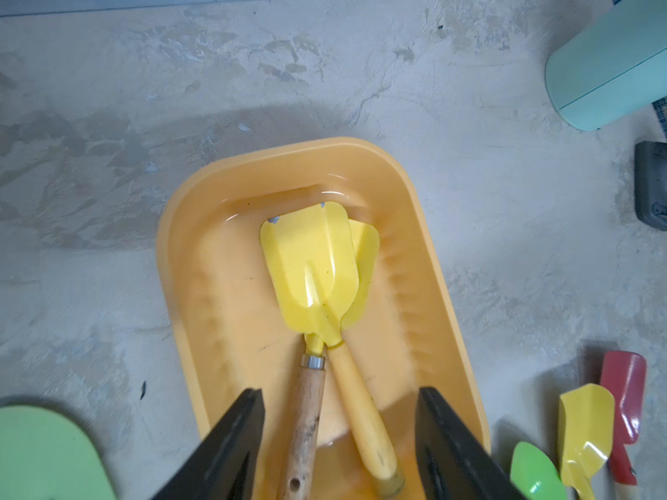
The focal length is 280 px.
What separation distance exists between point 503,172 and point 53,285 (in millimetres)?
399

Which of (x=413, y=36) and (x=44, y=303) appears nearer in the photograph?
(x=44, y=303)

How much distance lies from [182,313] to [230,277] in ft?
0.218

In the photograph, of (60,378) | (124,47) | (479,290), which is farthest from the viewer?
(479,290)

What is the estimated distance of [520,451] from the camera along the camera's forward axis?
250 millimetres

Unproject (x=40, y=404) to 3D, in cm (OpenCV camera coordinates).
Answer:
(-18.1, 9.0, 18.1)

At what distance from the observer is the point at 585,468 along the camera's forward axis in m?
0.275

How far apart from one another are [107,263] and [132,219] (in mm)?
32

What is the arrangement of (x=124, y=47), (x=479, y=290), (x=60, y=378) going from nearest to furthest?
1. (x=60, y=378)
2. (x=124, y=47)
3. (x=479, y=290)

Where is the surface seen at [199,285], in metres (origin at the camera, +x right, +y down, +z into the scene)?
(-0.091, 0.022, 0.194)

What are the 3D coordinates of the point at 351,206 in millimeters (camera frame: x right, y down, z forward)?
(15, -35, 238)

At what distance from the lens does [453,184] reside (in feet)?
0.919

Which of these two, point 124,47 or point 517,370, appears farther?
point 517,370

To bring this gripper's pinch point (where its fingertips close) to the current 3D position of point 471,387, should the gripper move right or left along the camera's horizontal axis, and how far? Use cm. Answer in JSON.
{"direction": "right", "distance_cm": 9.0}

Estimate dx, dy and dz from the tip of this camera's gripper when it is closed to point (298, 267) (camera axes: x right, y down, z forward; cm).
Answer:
(-2.7, -3.7, 9.9)

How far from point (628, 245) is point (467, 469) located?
434 mm

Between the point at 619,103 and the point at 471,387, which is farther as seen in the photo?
the point at 619,103

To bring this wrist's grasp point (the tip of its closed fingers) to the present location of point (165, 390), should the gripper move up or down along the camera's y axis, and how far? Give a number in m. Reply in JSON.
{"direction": "down", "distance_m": 0.043}

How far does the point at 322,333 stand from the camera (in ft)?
0.683

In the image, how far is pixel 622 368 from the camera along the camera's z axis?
0.287m

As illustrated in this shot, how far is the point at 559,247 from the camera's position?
0.307 metres

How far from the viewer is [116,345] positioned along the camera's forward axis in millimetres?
195

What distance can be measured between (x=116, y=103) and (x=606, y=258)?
1.678ft

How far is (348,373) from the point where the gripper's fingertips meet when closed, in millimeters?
117

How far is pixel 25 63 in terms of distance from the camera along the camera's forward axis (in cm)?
19.8

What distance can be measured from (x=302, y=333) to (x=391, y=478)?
0.112 m

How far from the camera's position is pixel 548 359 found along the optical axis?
0.287m
